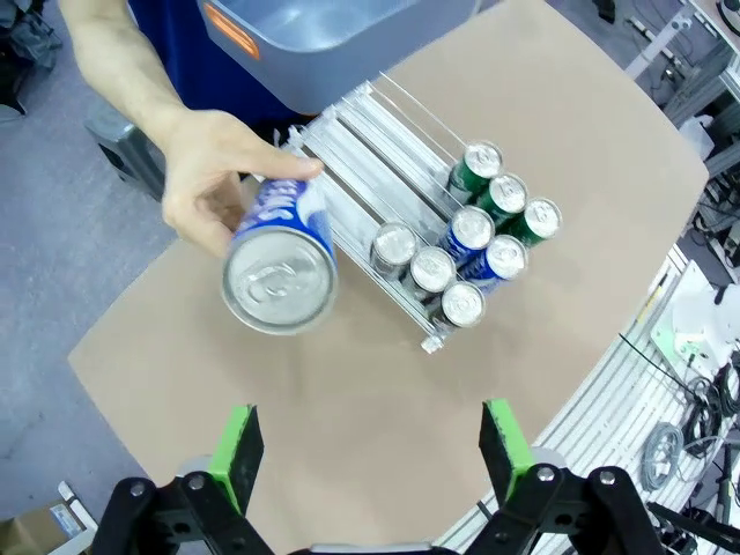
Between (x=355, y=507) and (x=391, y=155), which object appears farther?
(x=391, y=155)

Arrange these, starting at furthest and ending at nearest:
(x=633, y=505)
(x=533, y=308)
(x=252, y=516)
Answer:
1. (x=533, y=308)
2. (x=252, y=516)
3. (x=633, y=505)

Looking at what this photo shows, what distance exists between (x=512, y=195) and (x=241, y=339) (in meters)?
0.417

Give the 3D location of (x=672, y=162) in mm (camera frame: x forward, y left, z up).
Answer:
(689, -632, 248)

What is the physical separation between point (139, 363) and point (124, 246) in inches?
44.16

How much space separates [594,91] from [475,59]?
0.260m

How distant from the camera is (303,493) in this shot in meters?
0.541

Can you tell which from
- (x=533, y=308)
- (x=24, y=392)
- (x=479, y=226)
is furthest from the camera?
(x=24, y=392)

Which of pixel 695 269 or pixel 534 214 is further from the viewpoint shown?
pixel 695 269

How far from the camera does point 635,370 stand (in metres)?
0.745

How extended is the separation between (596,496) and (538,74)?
0.800 meters

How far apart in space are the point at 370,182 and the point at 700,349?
78.3cm

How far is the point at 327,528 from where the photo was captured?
1.747 ft

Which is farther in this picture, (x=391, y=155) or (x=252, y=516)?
(x=391, y=155)

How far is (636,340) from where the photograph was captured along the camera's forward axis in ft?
2.495

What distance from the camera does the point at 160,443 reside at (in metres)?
0.537

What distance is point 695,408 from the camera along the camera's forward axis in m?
0.711

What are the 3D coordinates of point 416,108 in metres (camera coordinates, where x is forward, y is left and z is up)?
(0.656, -0.076, 0.289)

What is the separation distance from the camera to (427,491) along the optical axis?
553 millimetres

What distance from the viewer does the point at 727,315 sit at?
0.607m

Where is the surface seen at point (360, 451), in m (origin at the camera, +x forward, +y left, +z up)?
(0.558, 0.016, -0.243)

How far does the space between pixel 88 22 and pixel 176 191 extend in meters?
0.298

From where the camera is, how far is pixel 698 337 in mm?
682
